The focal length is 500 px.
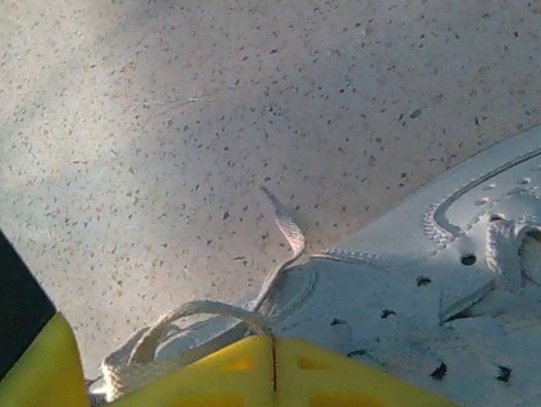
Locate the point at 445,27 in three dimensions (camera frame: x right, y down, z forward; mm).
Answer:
(82, -83, 230)

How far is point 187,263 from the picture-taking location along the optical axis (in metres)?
0.261

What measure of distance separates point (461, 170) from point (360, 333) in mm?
73

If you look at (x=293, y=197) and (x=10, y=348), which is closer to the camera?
(x=10, y=348)

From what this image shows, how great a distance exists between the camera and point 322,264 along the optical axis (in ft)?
0.466

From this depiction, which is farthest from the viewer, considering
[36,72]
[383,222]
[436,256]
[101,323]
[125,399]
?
[36,72]

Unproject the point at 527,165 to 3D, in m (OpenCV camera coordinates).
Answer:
(0.075, -0.011, 0.145)

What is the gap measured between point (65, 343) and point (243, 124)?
0.207 meters

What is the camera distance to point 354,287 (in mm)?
134

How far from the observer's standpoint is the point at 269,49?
0.281 meters

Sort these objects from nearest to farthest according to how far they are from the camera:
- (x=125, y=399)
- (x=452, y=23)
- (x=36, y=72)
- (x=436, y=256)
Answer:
(x=125, y=399) → (x=436, y=256) → (x=452, y=23) → (x=36, y=72)

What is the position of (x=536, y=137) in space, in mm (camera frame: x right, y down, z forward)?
(83, -21, 155)

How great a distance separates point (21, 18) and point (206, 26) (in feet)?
0.773

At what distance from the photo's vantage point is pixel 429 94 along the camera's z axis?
0.224 metres

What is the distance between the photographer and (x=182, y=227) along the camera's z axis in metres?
0.271

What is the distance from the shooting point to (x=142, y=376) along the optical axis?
109mm

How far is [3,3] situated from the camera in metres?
0.475

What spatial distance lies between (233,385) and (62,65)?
373mm

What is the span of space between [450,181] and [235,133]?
0.139 meters

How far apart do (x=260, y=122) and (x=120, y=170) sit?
10.0 cm

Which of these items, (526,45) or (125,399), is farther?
(526,45)

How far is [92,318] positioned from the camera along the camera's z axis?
11.11 inches

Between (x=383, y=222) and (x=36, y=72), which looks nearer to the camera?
(x=383, y=222)
